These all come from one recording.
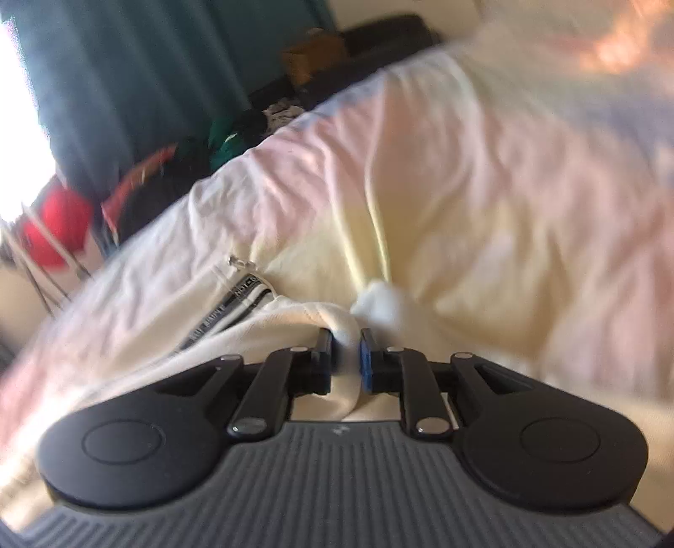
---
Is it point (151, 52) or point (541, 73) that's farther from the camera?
point (151, 52)
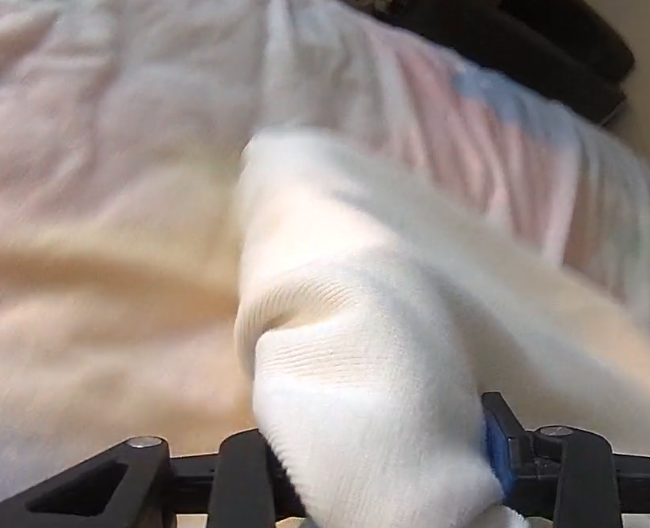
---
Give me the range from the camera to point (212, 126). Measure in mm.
310
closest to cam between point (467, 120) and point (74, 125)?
point (74, 125)
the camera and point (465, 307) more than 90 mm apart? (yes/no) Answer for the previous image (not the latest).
Yes
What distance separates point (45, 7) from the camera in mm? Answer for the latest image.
293
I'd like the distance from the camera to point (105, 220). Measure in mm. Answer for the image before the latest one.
1015
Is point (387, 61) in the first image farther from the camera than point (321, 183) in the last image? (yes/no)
Yes
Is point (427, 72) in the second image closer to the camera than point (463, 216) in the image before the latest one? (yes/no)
No
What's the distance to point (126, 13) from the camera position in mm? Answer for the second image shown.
331
